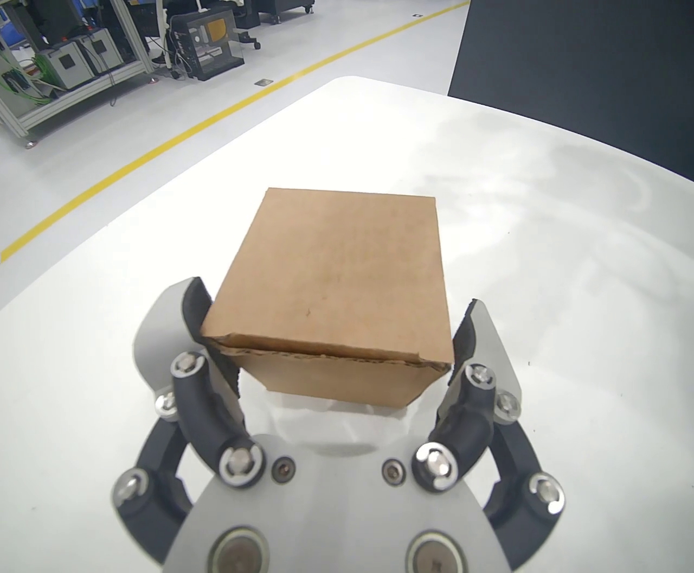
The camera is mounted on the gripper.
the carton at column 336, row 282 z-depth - 96 millimetres.
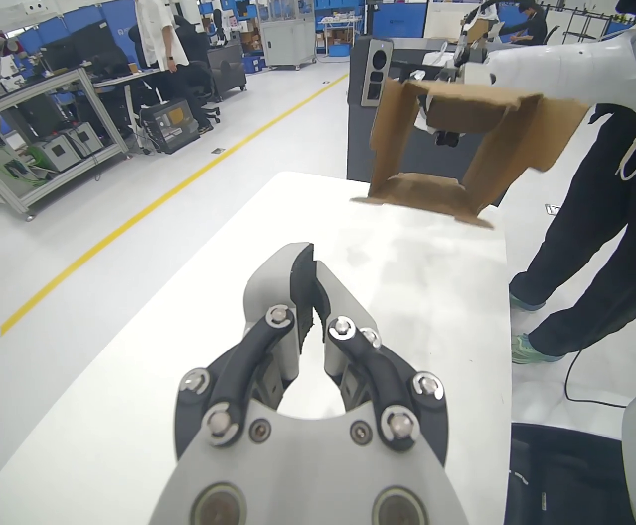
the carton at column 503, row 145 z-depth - 159 millimetres.
